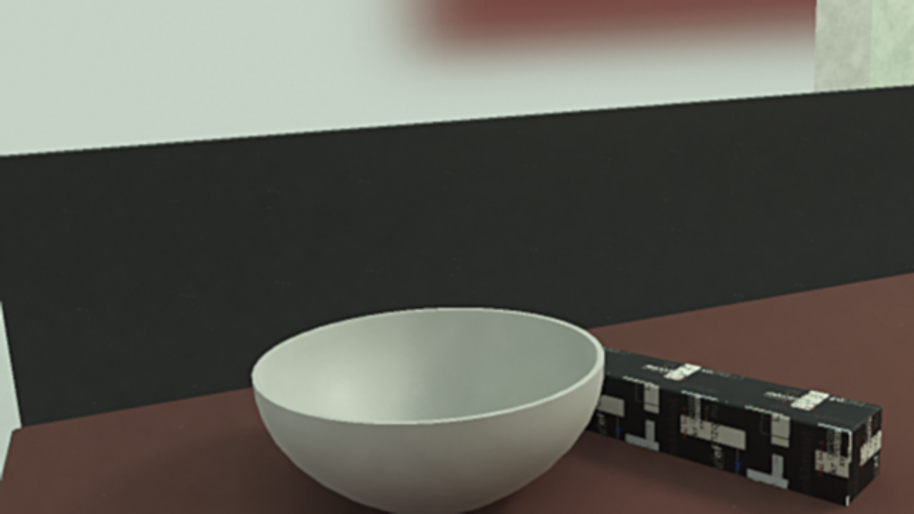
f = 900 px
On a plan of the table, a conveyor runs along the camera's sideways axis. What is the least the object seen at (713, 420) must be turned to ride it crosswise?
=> around 46°
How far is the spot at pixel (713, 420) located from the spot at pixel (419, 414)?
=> around 14.2 cm
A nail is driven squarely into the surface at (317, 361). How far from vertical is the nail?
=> around 74°
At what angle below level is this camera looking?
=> around 12°
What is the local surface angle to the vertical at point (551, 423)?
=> around 10°
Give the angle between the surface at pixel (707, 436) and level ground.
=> around 90°
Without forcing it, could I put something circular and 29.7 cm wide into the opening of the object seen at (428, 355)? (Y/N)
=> N
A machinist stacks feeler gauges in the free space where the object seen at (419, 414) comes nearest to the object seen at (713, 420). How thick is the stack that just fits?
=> around 1.2 cm
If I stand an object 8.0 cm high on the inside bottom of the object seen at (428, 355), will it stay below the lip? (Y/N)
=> N
